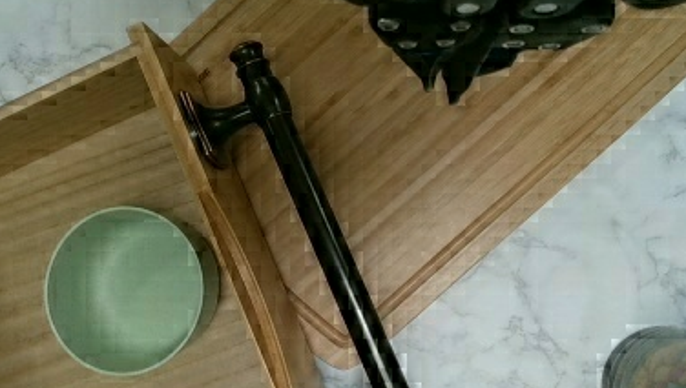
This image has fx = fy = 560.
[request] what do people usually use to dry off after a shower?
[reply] A towel
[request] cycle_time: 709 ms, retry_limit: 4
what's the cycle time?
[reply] 709 ms
[request] The handle at <314, 212> — depth in centimetres? Reply in plain English.
[reply] The handle at <314, 212> appears at a camera distance of 36.5cm.
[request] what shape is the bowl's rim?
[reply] The rim is round.
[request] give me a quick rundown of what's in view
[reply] A wooden drawer or tray with a long dark handle sits at the left, with a green bowl inside it. Next to it is a wooden board on a marbled surface, with black gripper fingers at the top edge. Part of a round, see-through-looking object shows in the bottom right corner.
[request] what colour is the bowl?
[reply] Pale green
